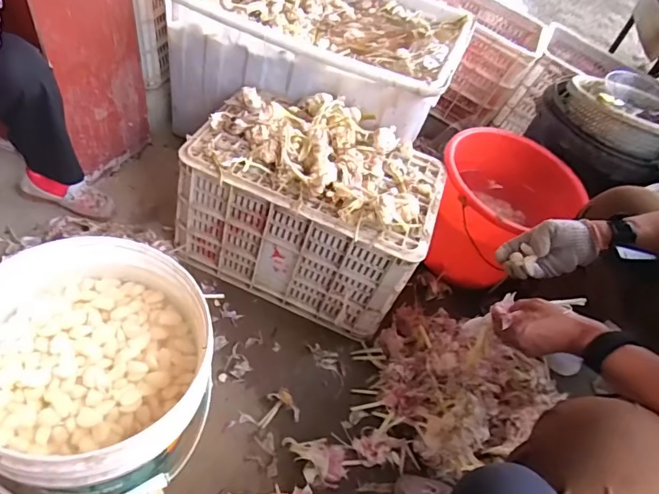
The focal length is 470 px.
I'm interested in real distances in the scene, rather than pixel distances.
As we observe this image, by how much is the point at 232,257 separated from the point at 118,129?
475 mm

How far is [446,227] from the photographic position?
3.604ft

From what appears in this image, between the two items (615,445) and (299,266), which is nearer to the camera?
(615,445)

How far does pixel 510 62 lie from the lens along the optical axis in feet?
4.456

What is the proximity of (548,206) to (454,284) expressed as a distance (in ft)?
0.944

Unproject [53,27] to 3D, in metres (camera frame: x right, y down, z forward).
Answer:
(-0.545, -0.433, 0.890)

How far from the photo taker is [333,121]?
991mm

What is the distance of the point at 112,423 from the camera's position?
1.827 feet

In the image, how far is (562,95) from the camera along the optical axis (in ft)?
3.941

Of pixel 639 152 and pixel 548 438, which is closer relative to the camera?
pixel 548 438

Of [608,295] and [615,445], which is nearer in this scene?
[615,445]

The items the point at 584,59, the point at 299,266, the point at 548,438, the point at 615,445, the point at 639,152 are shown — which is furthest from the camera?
the point at 584,59

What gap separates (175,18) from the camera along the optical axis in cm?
106.4

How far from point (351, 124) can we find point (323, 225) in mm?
260

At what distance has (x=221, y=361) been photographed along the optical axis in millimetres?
937

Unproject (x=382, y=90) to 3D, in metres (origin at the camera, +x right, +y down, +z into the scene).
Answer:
(0.111, -0.332, 1.017)

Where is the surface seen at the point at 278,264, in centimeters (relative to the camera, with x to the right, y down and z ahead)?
(-11.1, 3.7, 100.0)

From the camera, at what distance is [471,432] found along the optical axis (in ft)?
3.050

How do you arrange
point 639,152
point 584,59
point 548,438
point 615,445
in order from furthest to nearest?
point 584,59 → point 639,152 → point 548,438 → point 615,445

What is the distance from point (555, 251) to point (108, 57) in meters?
1.013

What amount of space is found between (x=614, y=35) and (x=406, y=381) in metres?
2.123

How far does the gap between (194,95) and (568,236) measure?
918 millimetres

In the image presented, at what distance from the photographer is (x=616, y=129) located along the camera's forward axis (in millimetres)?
1104
